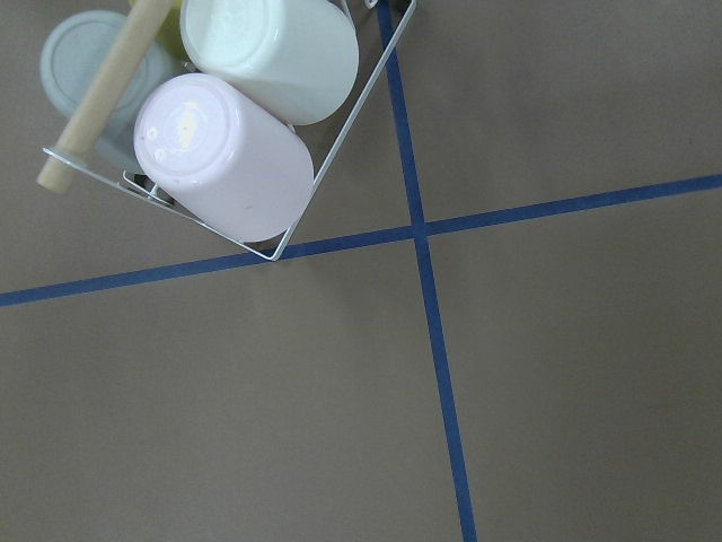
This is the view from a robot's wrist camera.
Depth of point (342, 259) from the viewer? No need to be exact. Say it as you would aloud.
Three hundred ninety-seven millimetres.
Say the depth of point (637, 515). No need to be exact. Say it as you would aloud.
Three hundred seventy-four millimetres.
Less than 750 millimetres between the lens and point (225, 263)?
Yes.
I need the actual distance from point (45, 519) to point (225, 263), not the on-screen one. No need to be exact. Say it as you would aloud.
Two hundred forty-three millimetres.
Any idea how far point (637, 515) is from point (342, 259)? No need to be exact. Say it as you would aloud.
Two hundred eighty-two millimetres.
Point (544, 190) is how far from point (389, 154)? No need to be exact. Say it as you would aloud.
One hundred eighteen millimetres.
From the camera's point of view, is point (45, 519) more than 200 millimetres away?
Yes.
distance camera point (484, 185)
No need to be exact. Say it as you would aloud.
Three hundred ninety-two millimetres.
